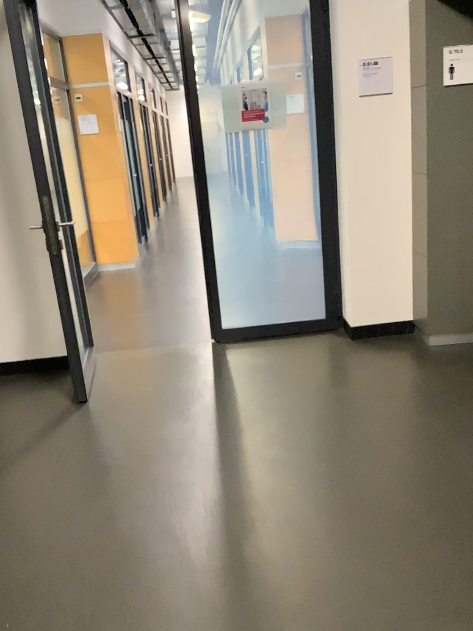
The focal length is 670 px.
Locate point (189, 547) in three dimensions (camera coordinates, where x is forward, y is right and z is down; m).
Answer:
(2.46, -0.18, 0.86)

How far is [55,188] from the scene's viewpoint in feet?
12.3

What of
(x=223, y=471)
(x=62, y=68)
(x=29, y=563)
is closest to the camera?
(x=29, y=563)

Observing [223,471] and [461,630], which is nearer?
[461,630]

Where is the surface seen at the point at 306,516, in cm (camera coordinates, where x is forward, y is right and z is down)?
(259, 27, 78)

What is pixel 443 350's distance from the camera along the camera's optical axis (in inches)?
169

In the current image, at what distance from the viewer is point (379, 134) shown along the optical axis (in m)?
4.34

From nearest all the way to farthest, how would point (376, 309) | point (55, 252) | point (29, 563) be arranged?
point (29, 563) < point (55, 252) < point (376, 309)

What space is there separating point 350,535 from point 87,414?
1.87 metres

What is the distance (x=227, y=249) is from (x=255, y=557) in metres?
2.88

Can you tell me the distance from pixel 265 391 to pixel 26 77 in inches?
89.0

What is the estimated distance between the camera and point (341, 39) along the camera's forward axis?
13.6ft

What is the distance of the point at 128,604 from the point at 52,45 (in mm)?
3428

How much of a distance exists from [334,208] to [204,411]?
5.54ft

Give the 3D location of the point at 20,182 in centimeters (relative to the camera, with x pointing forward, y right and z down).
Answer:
(427, -136, -84)

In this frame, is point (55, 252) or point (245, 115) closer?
point (55, 252)

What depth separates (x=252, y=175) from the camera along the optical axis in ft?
15.2

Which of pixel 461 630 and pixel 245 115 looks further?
pixel 245 115

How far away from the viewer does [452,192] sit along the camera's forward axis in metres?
4.11

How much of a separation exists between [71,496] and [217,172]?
2567 millimetres

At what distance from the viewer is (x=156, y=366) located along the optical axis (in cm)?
448

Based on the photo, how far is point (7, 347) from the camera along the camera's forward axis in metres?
4.58

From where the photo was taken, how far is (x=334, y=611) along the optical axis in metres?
2.06
